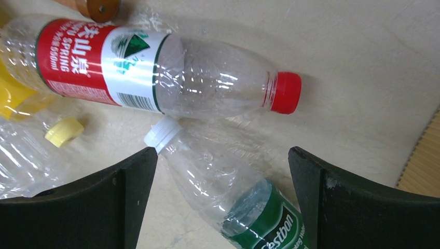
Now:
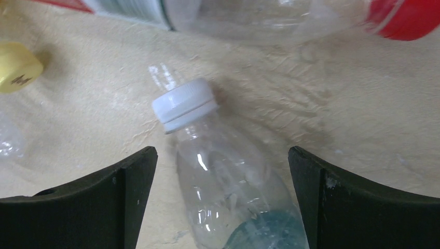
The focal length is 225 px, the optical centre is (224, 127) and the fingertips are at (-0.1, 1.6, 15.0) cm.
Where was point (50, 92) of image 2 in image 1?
[86, 143]
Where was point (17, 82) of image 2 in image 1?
[69, 140]
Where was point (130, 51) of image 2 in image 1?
[139, 116]
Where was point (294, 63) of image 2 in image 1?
[239, 121]
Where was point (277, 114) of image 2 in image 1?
[234, 151]
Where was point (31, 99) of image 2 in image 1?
[72, 148]
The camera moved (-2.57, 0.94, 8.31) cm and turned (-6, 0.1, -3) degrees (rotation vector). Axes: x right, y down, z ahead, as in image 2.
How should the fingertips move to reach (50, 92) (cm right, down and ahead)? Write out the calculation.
In image 1: (86, 143)
Lens distortion: small
Corrected for the turn = (86, 143) rotated by (6, -0.1, 3) degrees = (85, 112)
Disparity in x = 85 - 50 = 35 px
Pixels from centre = 85 - 224 = -139 px
Depth = (focal length × move right - pixels from centre × move ahead) / disparity = (225 × (-2.57) - (-139) × 8.31) / 35 = (-578.25 - (-1155.09)) / 35 = 576.84 / 35 = 16.5 cm
Right of the camera ≈ -12.9 cm
Down from the camera ≈ -2.6 cm
From the fingertips = (right, down, depth) - fingertips = (-12.9, -2.6, 16.5) - (-0.1, 1.6, 15.0) = (-12.8, -4.2, 1.5) cm
Is that point where the fingertips would close? no
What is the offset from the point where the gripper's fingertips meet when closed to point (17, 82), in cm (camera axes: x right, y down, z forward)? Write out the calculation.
In image 1: (69, 140)
Lens distortion: small
Corrected for the turn = (69, 140) rotated by (6, -0.1, 3) degrees = (68, 108)
Disparity in x = 68 - 17 = 51 px
Pixels from centre = 68 - 224 = -156 px
Depth = (focal length × move right - pixels from centre × move ahead) / disparity = (225 × (-2.57) - (-156) × 8.31) / 51 = (-578.25 - (-1296.36)) / 51 = 718.11 / 51 = 14.1 cm
Right of the camera ≈ -13.2 cm
Down from the camera ≈ -2.9 cm
From the fingertips = (right, down, depth) - fingertips = (-13.2, -2.9, 14.1) - (-0.1, 1.6, 15.0) = (-13.1, -4.5, -0.9) cm
Is that point where the fingertips would close? no
